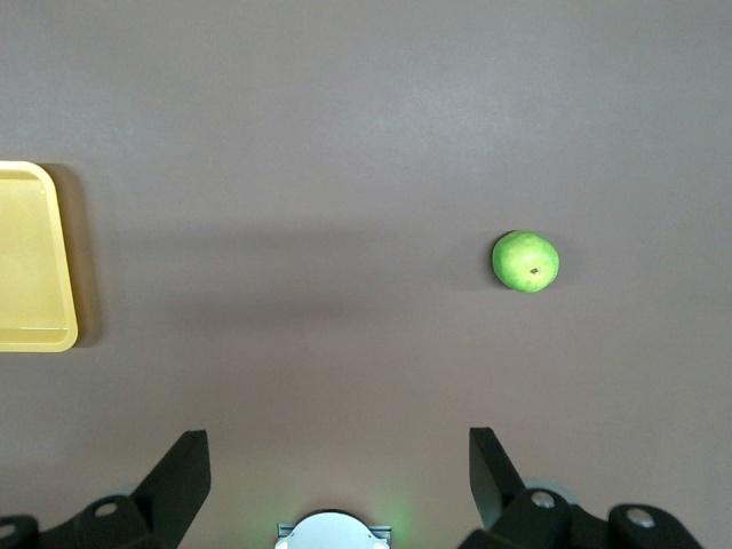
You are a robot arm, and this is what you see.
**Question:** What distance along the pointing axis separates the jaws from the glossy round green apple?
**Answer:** 38.2 cm

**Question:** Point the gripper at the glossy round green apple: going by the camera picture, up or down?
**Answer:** up

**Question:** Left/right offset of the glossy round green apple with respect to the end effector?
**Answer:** right by 20.5 cm

